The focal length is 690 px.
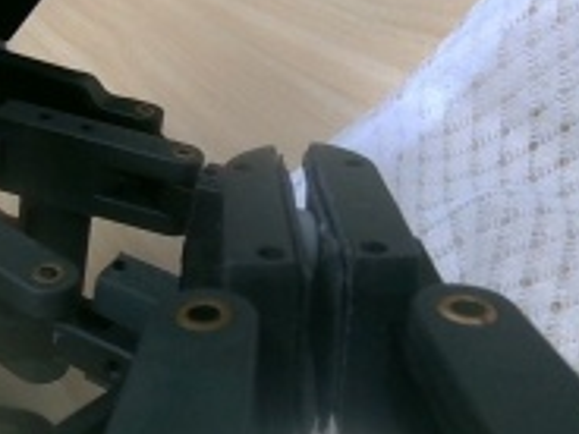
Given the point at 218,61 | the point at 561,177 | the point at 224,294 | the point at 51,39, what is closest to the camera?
the point at 224,294

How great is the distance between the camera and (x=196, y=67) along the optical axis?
0.259m

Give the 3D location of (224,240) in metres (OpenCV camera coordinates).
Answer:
(-0.008, 0.003, 0.083)

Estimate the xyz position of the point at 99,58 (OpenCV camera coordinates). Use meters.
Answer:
(-0.088, -0.073, 0.305)

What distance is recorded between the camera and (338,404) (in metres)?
0.087

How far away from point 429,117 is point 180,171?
67 millimetres

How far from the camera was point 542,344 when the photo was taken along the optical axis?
0.067 meters

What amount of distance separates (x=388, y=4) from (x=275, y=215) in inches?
5.77

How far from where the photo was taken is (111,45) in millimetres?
305

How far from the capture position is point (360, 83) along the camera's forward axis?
0.688ft

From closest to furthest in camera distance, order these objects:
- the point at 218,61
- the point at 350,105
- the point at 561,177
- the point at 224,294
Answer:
1. the point at 224,294
2. the point at 561,177
3. the point at 350,105
4. the point at 218,61

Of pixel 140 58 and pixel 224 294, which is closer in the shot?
pixel 224 294

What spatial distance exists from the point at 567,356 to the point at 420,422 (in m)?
0.078

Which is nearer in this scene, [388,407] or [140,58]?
[388,407]

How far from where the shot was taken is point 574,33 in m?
0.153

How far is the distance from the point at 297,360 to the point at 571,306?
0.269 ft

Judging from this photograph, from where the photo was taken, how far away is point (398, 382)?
0.269 ft

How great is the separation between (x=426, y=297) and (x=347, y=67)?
15.1 cm

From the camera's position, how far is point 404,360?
77 millimetres

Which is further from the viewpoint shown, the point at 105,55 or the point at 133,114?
the point at 105,55

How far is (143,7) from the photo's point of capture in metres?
0.301

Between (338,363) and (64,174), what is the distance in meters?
0.099

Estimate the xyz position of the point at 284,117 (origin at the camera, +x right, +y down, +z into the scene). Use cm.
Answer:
(-0.2, -3.2, 22.1)
